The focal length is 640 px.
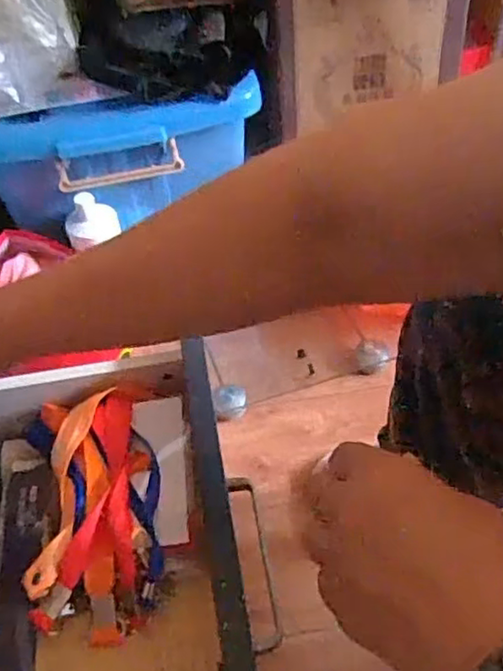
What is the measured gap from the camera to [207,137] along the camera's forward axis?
898 millimetres

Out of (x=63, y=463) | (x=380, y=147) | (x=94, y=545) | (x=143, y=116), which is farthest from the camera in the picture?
(x=143, y=116)

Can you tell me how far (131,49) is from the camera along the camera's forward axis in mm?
860

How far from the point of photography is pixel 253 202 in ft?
1.147

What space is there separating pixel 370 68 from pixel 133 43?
1.134ft

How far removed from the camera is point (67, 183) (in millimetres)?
901

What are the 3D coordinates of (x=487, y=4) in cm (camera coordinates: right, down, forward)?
(34.7, -48.7, 95.2)

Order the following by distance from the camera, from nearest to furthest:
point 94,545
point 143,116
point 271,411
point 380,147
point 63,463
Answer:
point 380,147 → point 94,545 → point 63,463 → point 143,116 → point 271,411

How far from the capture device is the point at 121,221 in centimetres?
95.1

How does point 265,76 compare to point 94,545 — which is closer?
point 94,545

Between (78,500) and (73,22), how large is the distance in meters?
0.667

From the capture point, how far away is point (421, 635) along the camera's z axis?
0.771 ft

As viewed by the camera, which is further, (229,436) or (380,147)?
(229,436)

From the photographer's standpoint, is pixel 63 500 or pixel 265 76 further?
pixel 265 76

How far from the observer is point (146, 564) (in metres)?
0.434

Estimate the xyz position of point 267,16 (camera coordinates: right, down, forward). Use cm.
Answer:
(2.2, -43.1, 87.0)

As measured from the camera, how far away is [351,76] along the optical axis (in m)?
0.951

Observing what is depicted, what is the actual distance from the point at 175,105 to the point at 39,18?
0.650ft

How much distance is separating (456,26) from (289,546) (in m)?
0.782

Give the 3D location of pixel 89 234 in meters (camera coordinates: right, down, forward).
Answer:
(-0.234, -0.147, 0.930)

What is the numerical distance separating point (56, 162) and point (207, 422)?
54.9cm

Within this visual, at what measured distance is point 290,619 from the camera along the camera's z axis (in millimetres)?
776

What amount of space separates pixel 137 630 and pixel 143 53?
0.723 meters
